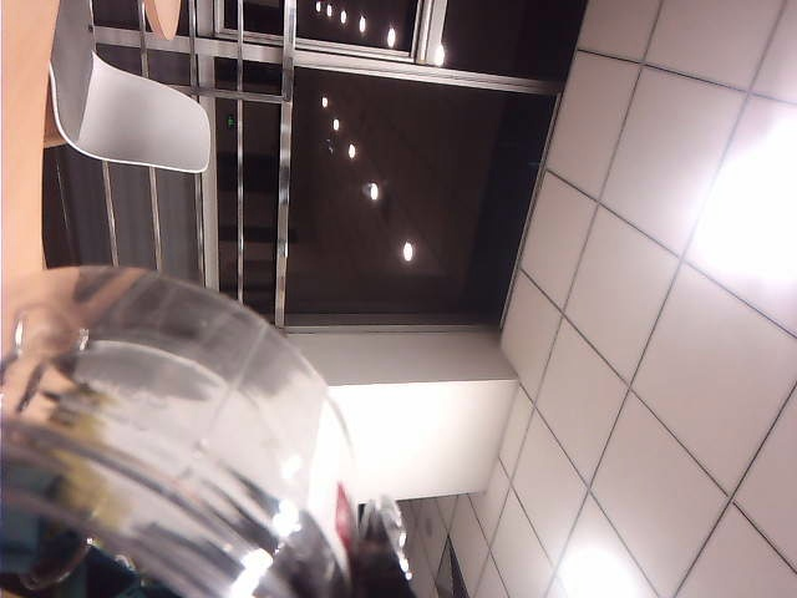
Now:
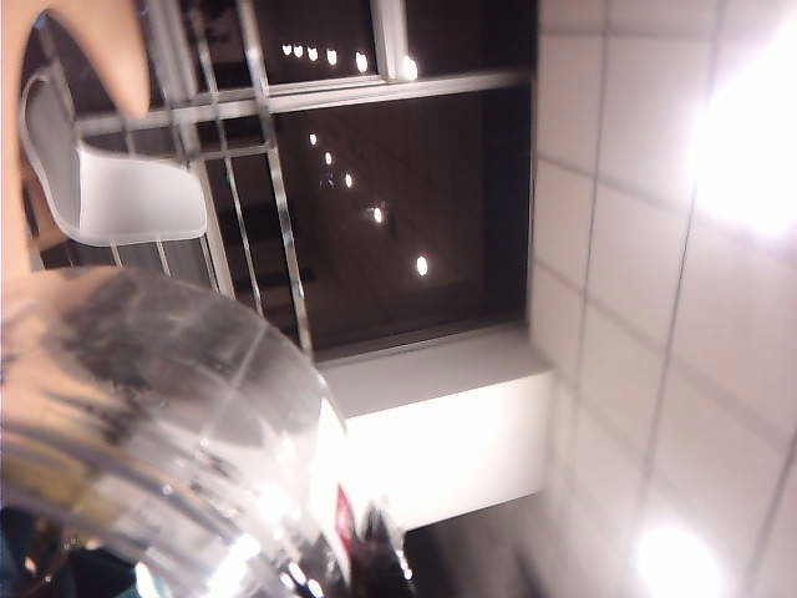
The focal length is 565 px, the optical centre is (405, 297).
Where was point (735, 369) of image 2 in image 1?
[692, 413]
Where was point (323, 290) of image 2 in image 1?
[303, 253]
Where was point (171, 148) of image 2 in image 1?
[185, 77]
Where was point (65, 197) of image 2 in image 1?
[71, 104]
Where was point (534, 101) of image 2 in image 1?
[555, 113]
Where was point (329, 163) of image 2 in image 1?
[336, 129]
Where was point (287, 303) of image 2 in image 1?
[268, 259]
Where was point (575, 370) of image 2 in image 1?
[538, 384]
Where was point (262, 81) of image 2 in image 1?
[293, 32]
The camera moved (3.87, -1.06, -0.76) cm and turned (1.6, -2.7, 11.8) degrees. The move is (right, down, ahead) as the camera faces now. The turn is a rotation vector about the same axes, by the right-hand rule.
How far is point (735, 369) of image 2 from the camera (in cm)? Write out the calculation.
Match in image 1: (692, 413)
Lens distortion: small
With the camera's turn undone = (692, 413) rotated by (-1.6, 2.7, -11.8) degrees = (748, 367)
Shift in x = 748 - 735 = 13 px
Pixels from centre = 748 - 405 = 343 px
Depth = (focal length * move right - pixels from centre * move ahead) / shift = (565 * 3.87 - 343 * (-0.76)) / 13 = (2186.55 - (-260.68)) / 13 = 2447.23 / 13 = 188.2 cm
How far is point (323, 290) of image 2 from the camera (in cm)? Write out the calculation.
Match in image 1: (303, 253)
Lens distortion: small
With the camera's turn undone = (303, 253) rotated by (-1.6, 2.7, -11.8) degrees = (325, 288)
Shift in x = 325 - 323 = 2 px, too small to triangulate
Depth by eye ≈ 335.1 cm
